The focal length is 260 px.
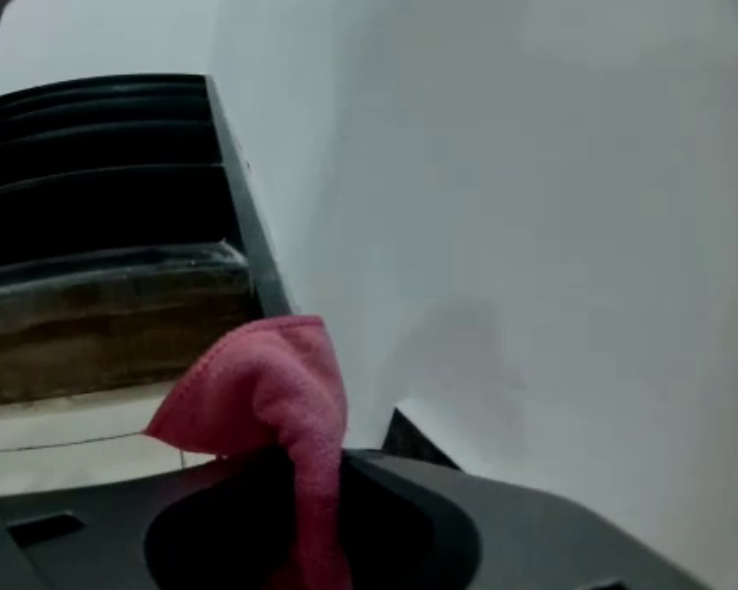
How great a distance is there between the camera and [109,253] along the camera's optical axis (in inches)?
12.36

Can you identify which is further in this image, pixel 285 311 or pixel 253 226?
pixel 253 226

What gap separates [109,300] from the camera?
0.20m

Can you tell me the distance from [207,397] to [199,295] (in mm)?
238

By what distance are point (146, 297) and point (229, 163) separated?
318mm

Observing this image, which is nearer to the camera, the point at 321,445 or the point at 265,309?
the point at 321,445

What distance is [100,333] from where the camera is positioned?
19.5cm

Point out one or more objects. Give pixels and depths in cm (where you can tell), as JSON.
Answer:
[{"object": "white wall", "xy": [536, 197]}, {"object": "cloth", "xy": [275, 394], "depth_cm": 8.2}]

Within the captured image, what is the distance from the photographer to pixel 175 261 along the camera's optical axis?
9.92 inches

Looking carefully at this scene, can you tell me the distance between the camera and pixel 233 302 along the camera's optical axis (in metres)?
0.30

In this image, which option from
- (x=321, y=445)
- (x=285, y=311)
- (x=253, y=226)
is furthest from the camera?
(x=253, y=226)

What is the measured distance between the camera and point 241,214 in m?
0.34

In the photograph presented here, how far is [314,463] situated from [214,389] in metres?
0.05

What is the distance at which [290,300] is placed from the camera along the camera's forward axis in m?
0.27

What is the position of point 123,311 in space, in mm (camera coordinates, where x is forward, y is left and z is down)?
(209, 278, 13)

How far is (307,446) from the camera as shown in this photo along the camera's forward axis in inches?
3.20

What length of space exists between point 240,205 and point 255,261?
123 mm

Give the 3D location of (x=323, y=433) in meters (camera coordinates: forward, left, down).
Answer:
(0.083, 0.015, 0.050)
